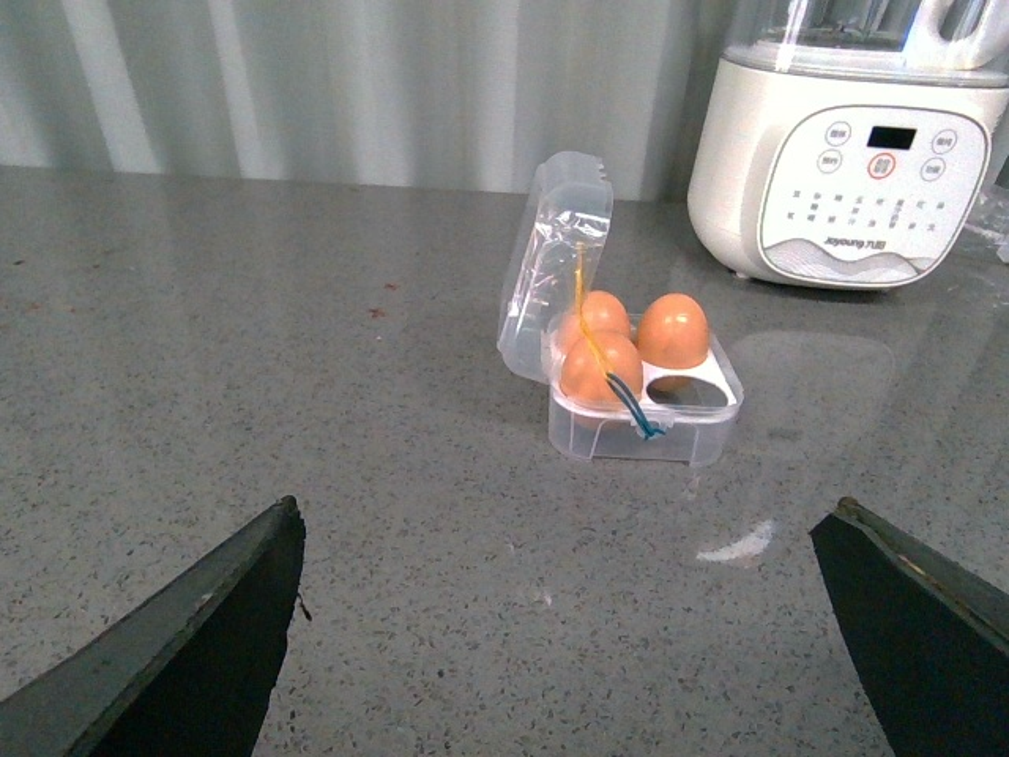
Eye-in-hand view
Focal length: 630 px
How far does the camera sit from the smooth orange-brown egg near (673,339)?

34.8 centimetres.

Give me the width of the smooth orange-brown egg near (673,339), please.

3.9 centimetres.

